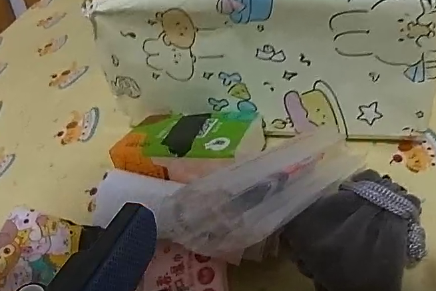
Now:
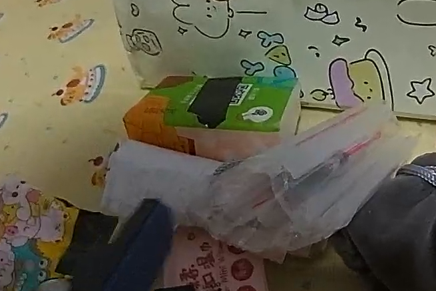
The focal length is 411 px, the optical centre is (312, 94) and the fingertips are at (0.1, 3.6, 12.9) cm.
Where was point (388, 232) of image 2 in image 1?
[322, 241]
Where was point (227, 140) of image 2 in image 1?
[192, 167]
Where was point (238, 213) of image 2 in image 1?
[195, 226]
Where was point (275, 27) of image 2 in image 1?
[233, 68]
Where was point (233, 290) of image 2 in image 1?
out of view
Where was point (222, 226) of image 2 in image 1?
[183, 236]
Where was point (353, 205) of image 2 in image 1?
[283, 216]
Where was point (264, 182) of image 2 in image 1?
[208, 198]
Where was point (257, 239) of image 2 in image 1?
[209, 245]
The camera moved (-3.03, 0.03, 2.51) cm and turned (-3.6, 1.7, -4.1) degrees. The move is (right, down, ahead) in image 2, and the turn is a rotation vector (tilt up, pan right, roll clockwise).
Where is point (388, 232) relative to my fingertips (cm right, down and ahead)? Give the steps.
Match in image 1: (322, 241)
Lens distortion: small
Corrected for the turn = (322, 241) rotated by (3.6, -1.7, 4.1) degrees = (300, 212)
Parallax in x = 300 - 388 = -88 px
Pixels from centre = 300 - 312 = -12 px
Depth = (focal length * move right - pixels from centre * move ahead) / parallax = (411 * (-3.03) - (-12) * 2.51) / (-88) = (-1245.33 - (-30.12)) / (-88) = -1215.21 / (-88) = 13.8 cm
Right of the camera ≈ 2.7 cm
Down from the camera ≈ 4.9 cm
From the fingertips = (right, down, depth) - fingertips = (2.7, 4.9, 13.8) - (0.1, 3.6, 12.9) = (2.6, 1.3, 0.9) cm
Between the fingers? maybe
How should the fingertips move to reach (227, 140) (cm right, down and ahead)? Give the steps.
Match in image 1: (192, 167)
Lens distortion: too large to triangulate
Depth ≈ 16.2 cm
Right of the camera = (x - centre x) * depth / focal length = (227 - 312) * 16.2 / 411 = -3.4 cm
Down from the camera = (y - centre y) * depth / focal length = (140 - 94) * 16.2 / 411 = 1.8 cm
From the fingertips = (right, down, depth) - fingertips = (-3.4, 1.8, 16.2) - (0.1, 3.6, 12.9) = (-3.5, -1.8, 3.3) cm
Between the fingers? no
